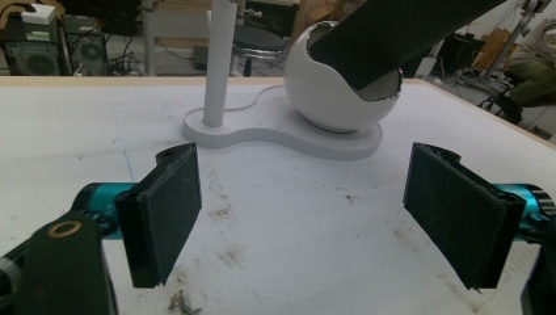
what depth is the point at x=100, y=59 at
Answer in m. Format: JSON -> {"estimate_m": 1.40}
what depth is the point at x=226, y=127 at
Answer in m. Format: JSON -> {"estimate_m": 0.29}
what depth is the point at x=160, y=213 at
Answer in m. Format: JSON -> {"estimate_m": 0.07}
